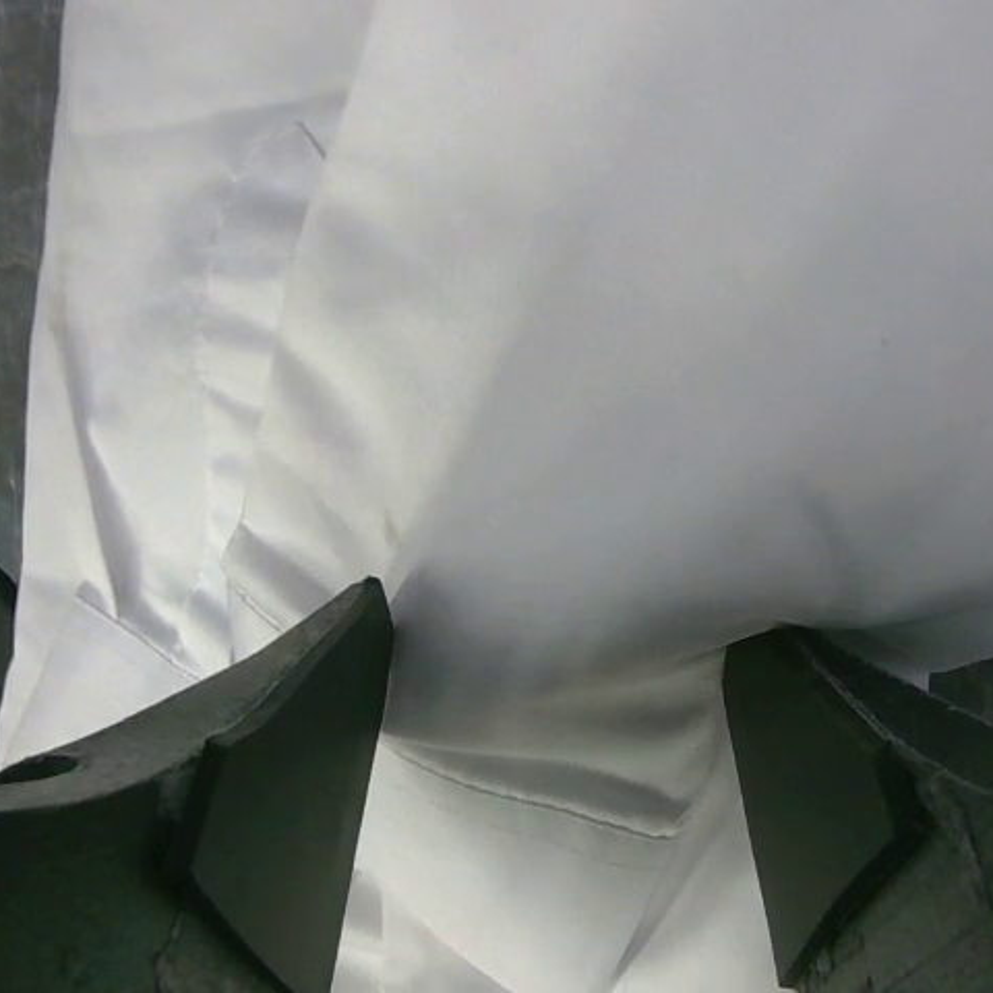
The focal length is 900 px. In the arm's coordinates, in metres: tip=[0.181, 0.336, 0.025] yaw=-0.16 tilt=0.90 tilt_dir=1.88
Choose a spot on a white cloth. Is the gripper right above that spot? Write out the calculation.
White cloth: at (820, 315)
Spot straight below the gripper: (552, 600)
Offset right in the image ~ 0.042 m
Offset up in the image ~ 0.045 m
Image right, in the arm's axes = (cos(yaw), sin(yaw)) = (cos(-0.16), sin(-0.16)) = (0.987, -0.159)
Image up, in the arm's axes = (-sin(yaw), cos(yaw)) = (0.159, 0.987)
Move = offset right * image right + offset up * image up = 0.042 * (0.987, -0.159) + 0.045 * (0.159, 0.987) = (0.049, 0.038) m
New position = tip + move = (0.181, 0.336) + (0.049, 0.038) = (0.230, 0.374) m
Distance to move = sqrt(0.049**2 + 0.038**2) = 0.062 m
Lined up (within 0.02 m)? 0.062 >= 0.02, so no
